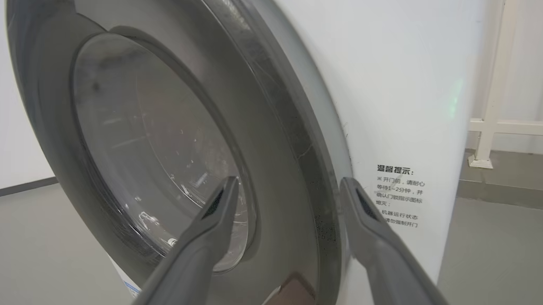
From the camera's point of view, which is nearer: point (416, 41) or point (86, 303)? Point (416, 41)
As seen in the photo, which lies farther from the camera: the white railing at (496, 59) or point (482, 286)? The white railing at (496, 59)
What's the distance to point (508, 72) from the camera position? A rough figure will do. 688 mm
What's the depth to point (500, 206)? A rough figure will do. 754 mm
